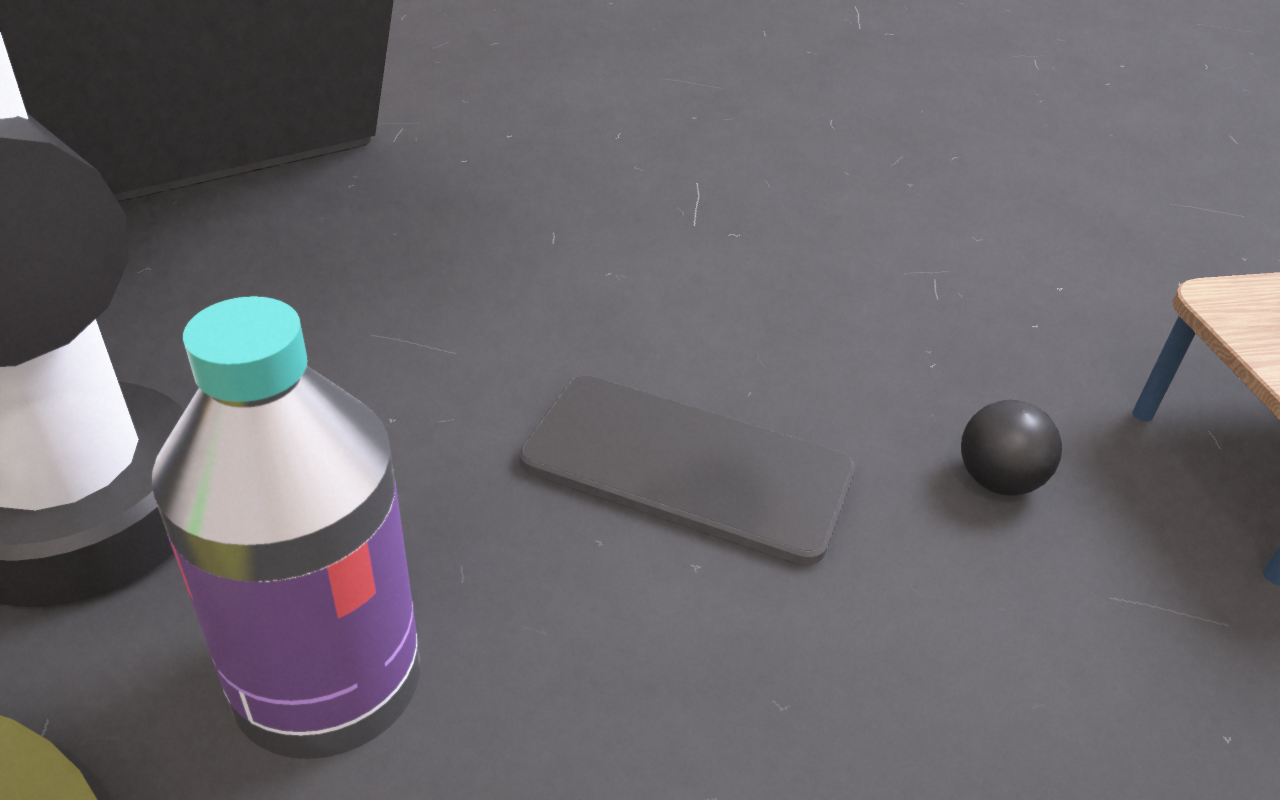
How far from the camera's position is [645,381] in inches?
20.62

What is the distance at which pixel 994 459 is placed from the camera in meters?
0.45

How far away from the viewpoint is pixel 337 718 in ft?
1.14

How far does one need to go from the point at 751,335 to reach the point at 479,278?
0.509 feet

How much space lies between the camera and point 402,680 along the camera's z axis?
36.7 cm

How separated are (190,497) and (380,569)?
6.2 cm

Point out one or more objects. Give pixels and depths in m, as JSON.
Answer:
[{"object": "bottle", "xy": [288, 537], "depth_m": 0.290}]

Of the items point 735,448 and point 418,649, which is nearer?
point 418,649

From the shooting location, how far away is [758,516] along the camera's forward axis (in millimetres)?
447

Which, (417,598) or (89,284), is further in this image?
(417,598)

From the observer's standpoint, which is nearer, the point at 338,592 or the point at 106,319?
the point at 338,592

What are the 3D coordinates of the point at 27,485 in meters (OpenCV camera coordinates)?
(-0.225, 0.031, 0.384)

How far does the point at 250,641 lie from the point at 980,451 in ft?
1.00

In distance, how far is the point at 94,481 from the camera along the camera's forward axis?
0.40 meters

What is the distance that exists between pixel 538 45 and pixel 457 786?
63.3 cm

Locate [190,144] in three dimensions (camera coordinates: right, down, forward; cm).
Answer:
(-26.3, -14.9, 61.0)

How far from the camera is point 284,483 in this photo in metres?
0.29

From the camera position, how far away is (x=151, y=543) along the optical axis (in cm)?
40.7
